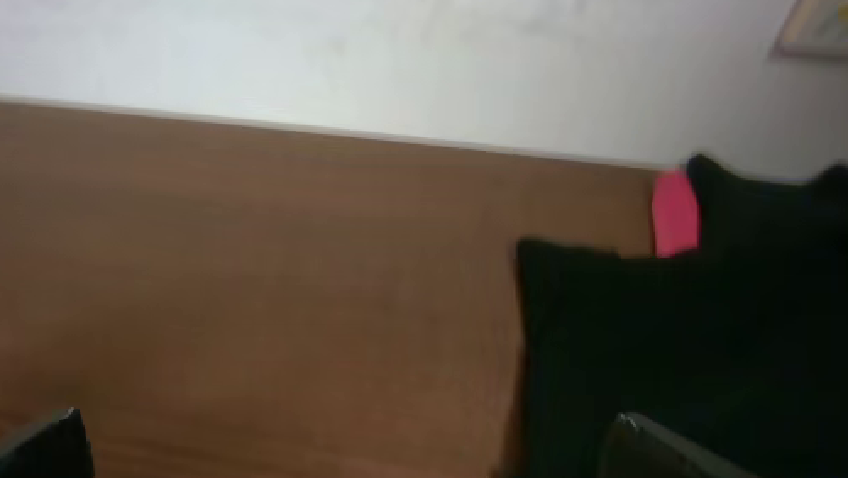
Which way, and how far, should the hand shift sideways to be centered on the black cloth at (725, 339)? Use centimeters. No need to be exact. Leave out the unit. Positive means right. +26
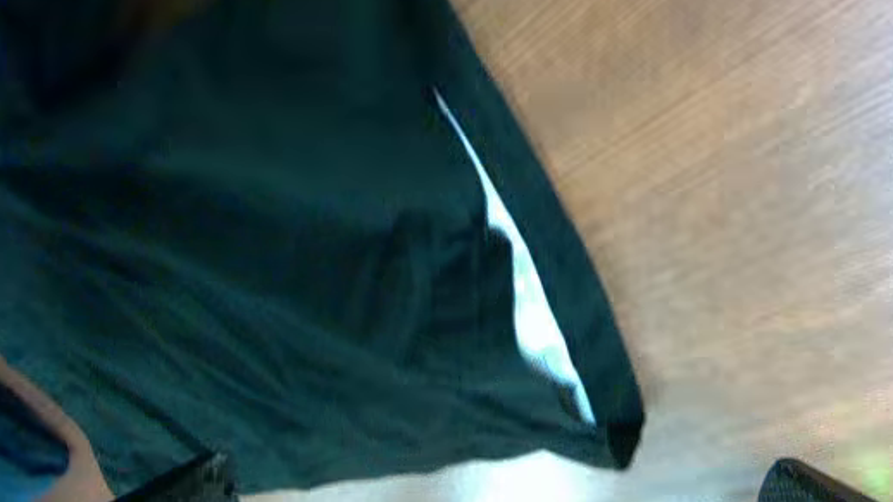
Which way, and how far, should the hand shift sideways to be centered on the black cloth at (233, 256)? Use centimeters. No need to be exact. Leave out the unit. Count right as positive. -15
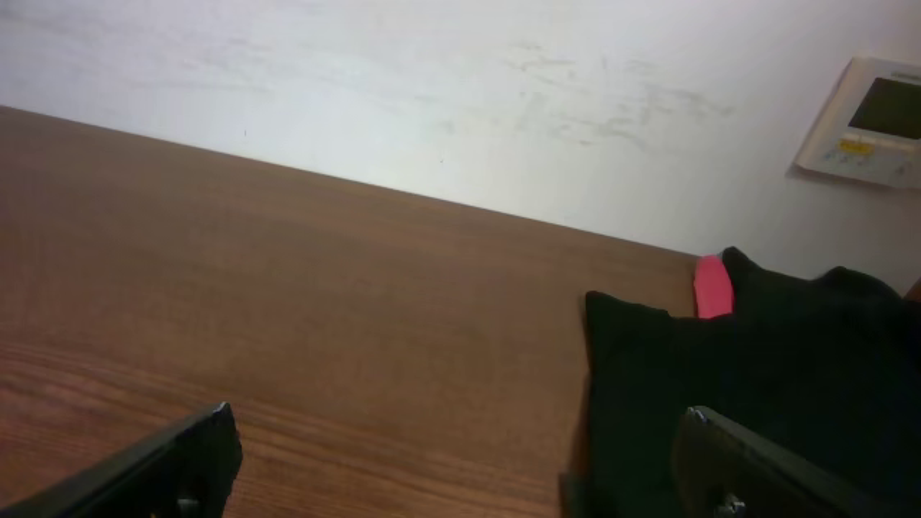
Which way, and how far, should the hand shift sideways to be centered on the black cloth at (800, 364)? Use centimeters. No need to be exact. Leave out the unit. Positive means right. +30
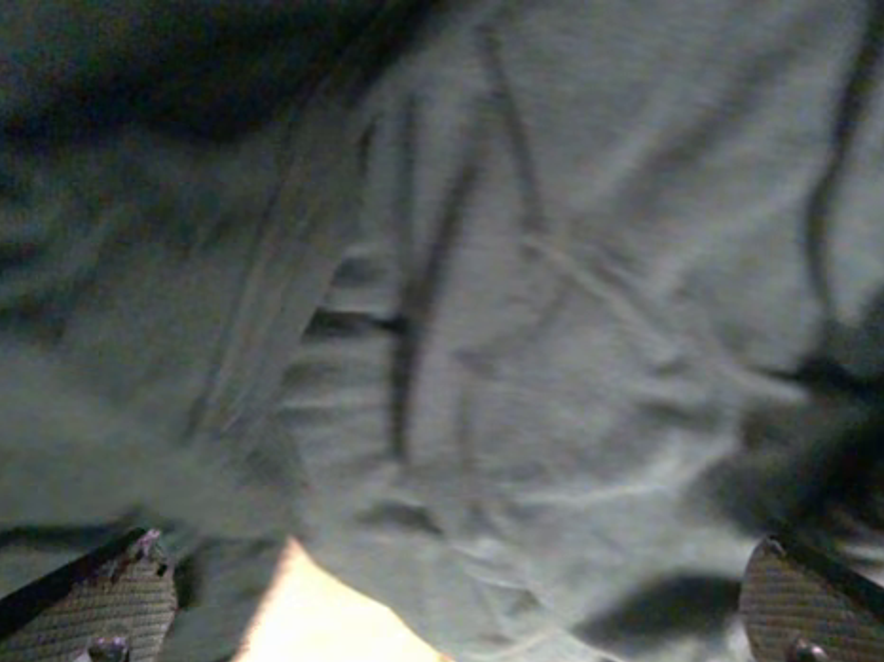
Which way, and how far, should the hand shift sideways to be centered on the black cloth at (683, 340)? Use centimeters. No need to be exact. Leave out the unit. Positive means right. +8
